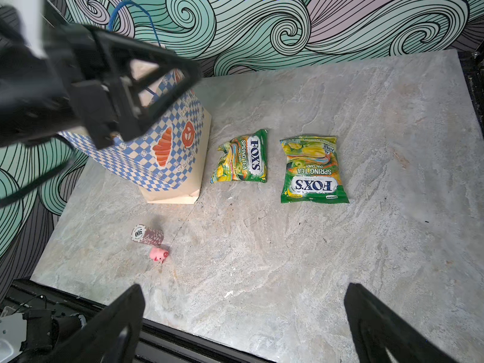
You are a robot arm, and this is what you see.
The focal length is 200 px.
The remaining forward travel before the fingers are even with the paper bag at column 171, row 169 is 328 millimetres.
The left-right offset of the flat candy bag at column 313, row 171 with respect to the end effector is 155 millimetres to the right.
The off-center distance of the paper bag at column 171, row 169 from the gripper centerline is 146 millimetres to the left.
Measured along the approach axis, the fingertips are short of the crumpled candy bag at column 242, row 157 by 419 millimetres.
The flat candy bag at column 313, row 171 lies ahead of the gripper tips, along the gripper axis, by 341 millimetres.
